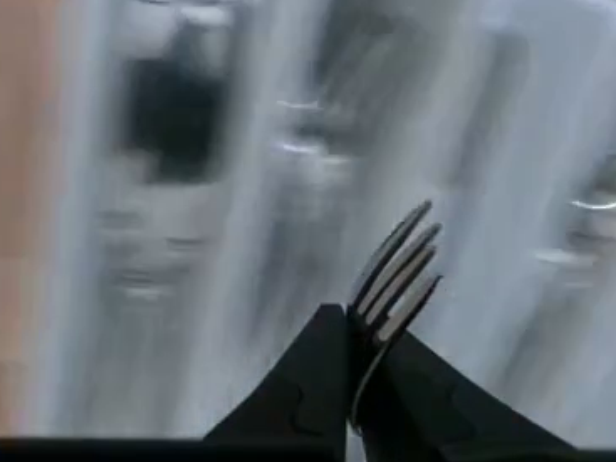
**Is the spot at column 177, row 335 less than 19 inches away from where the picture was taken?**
yes

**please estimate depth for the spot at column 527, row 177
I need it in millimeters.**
I'd estimate 225 millimeters.

